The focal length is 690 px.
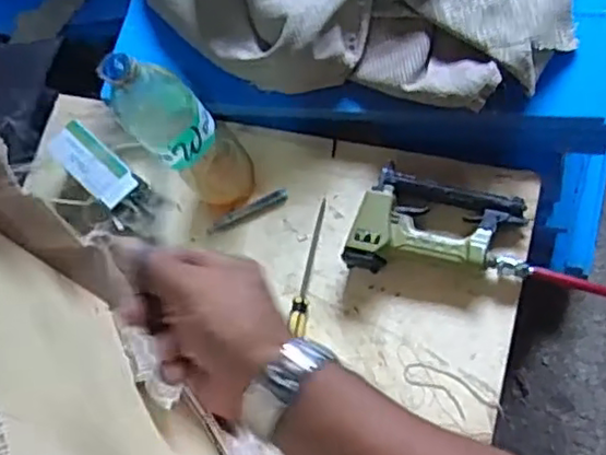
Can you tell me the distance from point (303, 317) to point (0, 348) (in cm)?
41.3

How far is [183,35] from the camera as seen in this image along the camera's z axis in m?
0.960

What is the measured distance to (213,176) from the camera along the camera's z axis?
2.796 feet

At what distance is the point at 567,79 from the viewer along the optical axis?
0.791 m

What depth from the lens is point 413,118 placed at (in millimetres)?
862

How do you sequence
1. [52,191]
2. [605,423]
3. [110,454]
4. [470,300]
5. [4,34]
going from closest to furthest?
[110,454] → [470,300] → [52,191] → [605,423] → [4,34]

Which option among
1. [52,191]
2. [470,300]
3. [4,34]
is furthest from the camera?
[4,34]

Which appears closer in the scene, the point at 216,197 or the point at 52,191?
the point at 216,197

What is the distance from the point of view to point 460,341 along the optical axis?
30.82 inches

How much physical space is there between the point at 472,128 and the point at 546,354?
0.541 metres

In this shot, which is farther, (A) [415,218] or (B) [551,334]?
(B) [551,334]

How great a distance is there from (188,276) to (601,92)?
573 mm

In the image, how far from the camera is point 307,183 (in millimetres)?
904

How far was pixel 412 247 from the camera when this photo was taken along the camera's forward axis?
801 mm

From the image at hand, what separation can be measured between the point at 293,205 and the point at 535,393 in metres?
0.600

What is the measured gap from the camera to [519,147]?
33.50 inches

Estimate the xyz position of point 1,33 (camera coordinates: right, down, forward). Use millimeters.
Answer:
(-474, -315, 1241)

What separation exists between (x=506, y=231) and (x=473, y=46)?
22.7 cm

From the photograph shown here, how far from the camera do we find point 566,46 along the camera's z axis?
791 mm

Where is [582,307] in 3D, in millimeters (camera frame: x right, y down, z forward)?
(511, 148, 1189)

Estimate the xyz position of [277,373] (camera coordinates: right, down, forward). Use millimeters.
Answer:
(-12, 80, 387)

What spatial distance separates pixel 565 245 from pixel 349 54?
0.524 metres

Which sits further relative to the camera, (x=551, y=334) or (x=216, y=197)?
(x=551, y=334)
